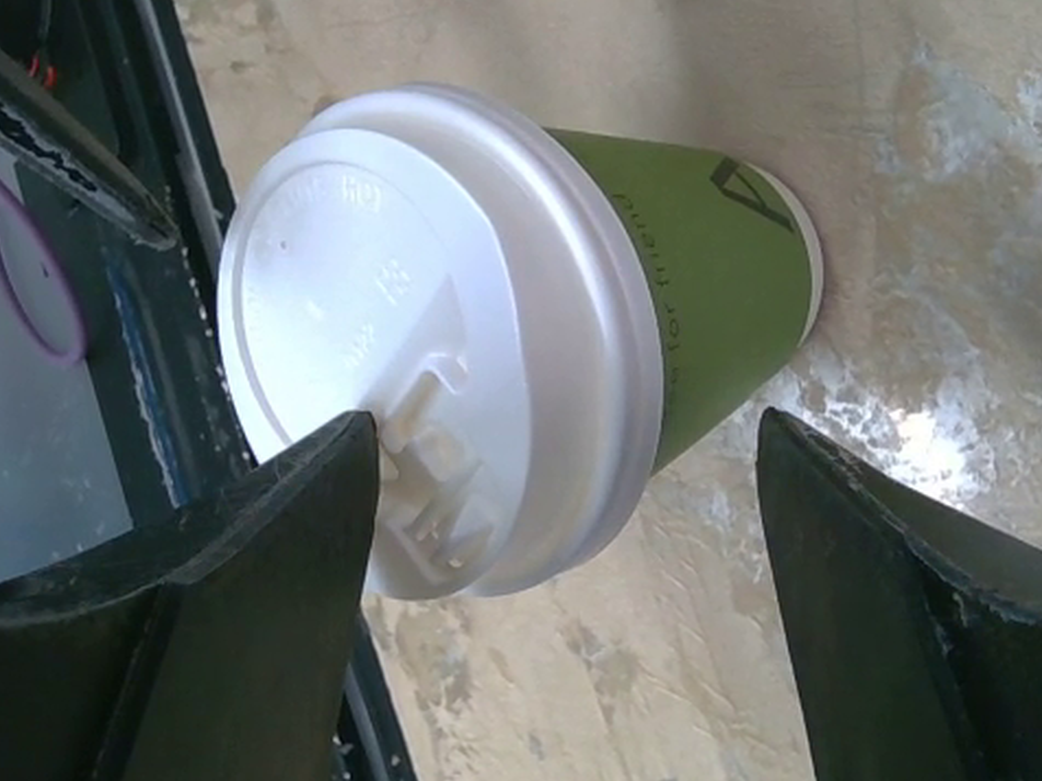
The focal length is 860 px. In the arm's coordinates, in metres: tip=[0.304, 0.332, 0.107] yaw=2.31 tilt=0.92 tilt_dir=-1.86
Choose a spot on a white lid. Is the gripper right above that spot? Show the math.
White lid: pixel (432, 274)
Going straight down, the gripper lands at: (569, 429)
Error right in the image ≈ -0.007 m
Error up in the image ≈ 0.028 m
Image right, in the arm's axes = (cos(yaw), sin(yaw)) = (cos(2.31), sin(2.31)) = (-0.674, 0.739)
Image up, in the arm's axes = (-sin(yaw), cos(yaw)) = (-0.739, -0.674)
Move = error right × image right + error up × image up = -0.007 × (-0.674, 0.739) + 0.028 × (-0.739, -0.674) = (-0.016, -0.024) m
Target = tip + move = (0.304, 0.332) + (-0.016, -0.024) = (0.288, 0.308) m
Length of the move = √((-0.016)² + (-0.024)²) = 0.029 m
Lined up (within 0.02 m)? 0.029 ≥ 0.02, so no
